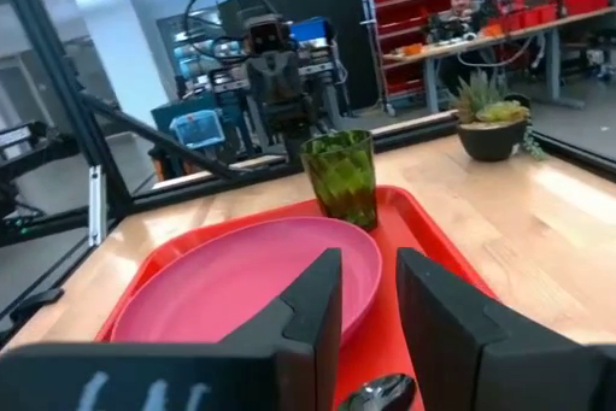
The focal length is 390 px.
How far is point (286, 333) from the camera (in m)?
0.061
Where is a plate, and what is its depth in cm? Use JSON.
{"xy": [213, 288], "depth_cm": 41.6}
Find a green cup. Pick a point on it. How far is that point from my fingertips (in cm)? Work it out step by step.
Where the fingertips would meet: at (367, 262), depth ≈ 10.9 cm
Green cup: at (336, 153), depth ≈ 43.1 cm
Ahead = object depth − fingertip depth = 43.1 − 10.9 = 32.2 cm
Right of the fingertips ≈ -0.2 cm
Down from the fingertips ≈ -6.5 cm
Straight-line distance = √(ahead² + right² + down²) = √(32.2² + (-0.2)² + (-6.5)²) = 32.9 cm
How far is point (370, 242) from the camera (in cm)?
39.3
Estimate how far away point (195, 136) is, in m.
2.798
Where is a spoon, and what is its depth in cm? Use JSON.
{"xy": [388, 393], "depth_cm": 23.9}
